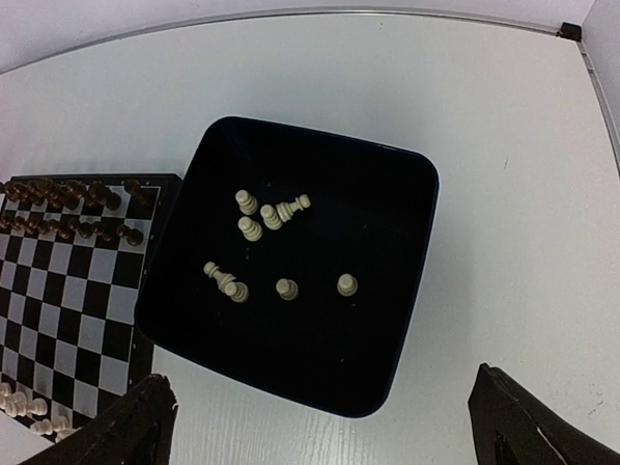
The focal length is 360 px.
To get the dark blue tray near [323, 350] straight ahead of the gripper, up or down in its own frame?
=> down
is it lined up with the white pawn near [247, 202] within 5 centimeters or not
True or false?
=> false
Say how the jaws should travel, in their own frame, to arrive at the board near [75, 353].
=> left: 23.0 centimeters, down: 14.1 centimeters and forward: 11.8 centimeters
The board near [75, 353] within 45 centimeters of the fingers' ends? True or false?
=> true
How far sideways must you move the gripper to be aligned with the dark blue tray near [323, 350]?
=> right: 0.2 centimeters
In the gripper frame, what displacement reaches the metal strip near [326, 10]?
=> right: 0.8 centimeters, up: 14.3 centimeters and forward: 41.5 centimeters
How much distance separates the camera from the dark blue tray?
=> approx. 25.8 centimeters
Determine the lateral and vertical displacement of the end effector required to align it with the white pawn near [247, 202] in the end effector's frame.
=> left: 6.0 centimeters and down: 2.9 centimeters
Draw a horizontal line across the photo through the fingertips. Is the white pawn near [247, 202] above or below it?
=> above
